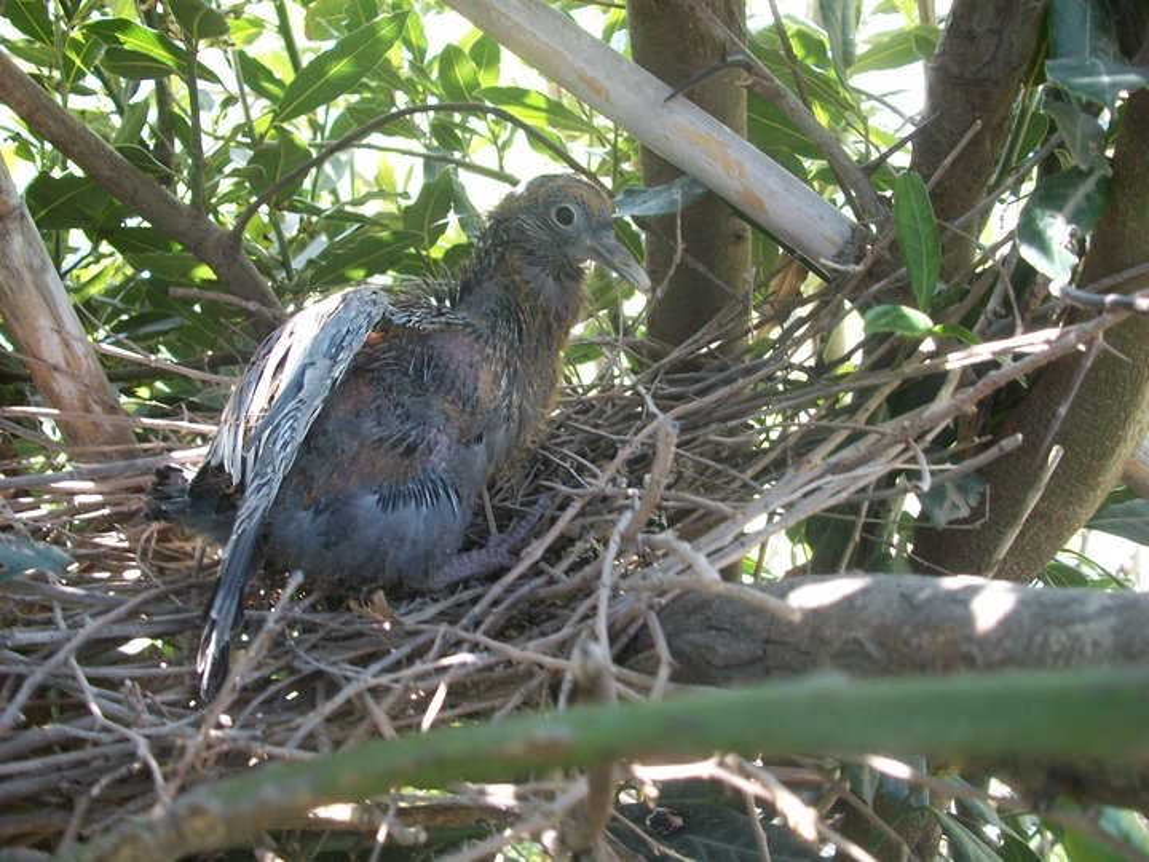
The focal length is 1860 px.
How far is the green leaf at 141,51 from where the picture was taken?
approx. 0.657 meters
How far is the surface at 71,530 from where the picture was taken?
approx. 0.632 meters
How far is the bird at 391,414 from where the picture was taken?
approx. 0.591 meters
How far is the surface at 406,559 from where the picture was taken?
approx. 0.579 meters
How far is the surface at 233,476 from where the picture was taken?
approx. 0.557 meters
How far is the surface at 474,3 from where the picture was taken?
approx. 0.592 meters
